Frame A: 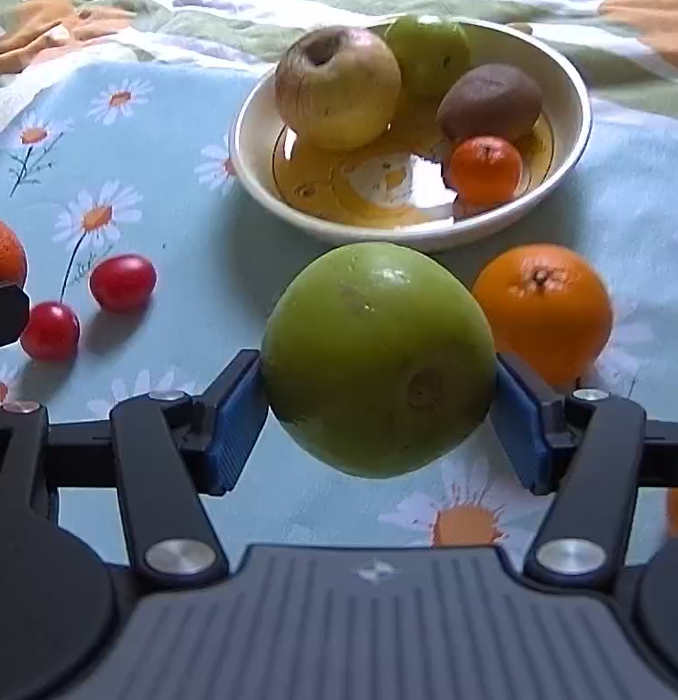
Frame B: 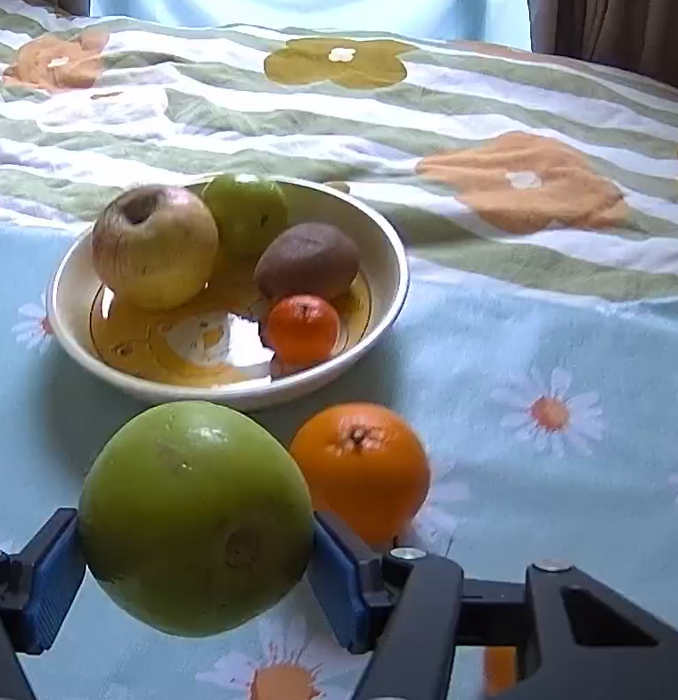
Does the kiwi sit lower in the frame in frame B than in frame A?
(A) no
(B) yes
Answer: (B) yes
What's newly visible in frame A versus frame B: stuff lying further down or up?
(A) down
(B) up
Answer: (A) down
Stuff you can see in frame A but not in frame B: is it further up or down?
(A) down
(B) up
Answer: (A) down
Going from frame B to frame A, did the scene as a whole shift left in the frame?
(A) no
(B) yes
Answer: (A) no
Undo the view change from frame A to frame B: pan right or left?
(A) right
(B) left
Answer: (B) left
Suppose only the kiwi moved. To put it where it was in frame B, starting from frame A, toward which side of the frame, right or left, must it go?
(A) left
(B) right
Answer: (A) left
